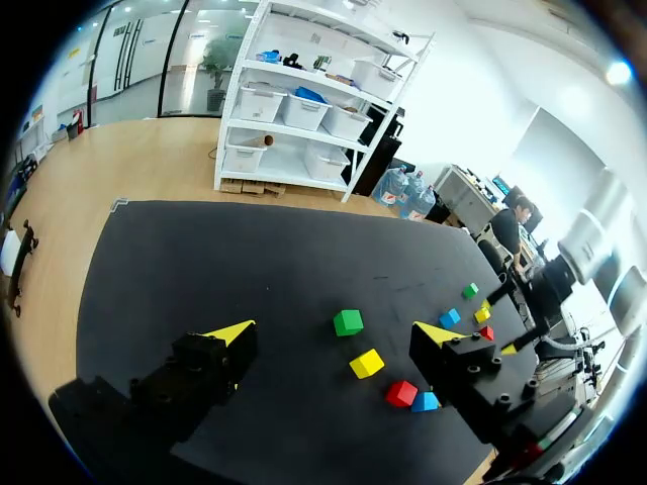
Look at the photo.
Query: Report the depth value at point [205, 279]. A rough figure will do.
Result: 0.26 m.
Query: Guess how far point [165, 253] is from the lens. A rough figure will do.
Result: 0.25 m.
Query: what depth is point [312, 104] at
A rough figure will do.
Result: 1.13 m.
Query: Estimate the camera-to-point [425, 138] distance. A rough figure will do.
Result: 2.09 m.
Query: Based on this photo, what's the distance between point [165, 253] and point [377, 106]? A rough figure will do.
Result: 1.90 m.
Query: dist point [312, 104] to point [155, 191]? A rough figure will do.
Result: 1.28 m.
